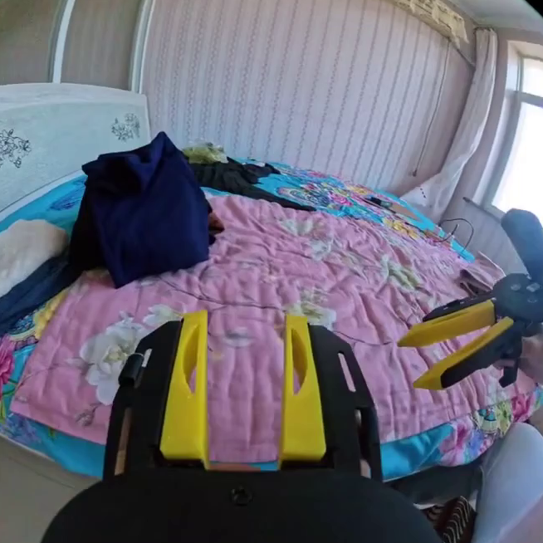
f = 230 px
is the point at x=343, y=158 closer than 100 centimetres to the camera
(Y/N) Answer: N
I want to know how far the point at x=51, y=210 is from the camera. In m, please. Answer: That's 0.588 metres.
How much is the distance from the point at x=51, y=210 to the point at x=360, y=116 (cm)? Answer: Estimated: 222.8 centimetres.
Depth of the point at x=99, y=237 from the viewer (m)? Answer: Estimated at 0.334 metres.
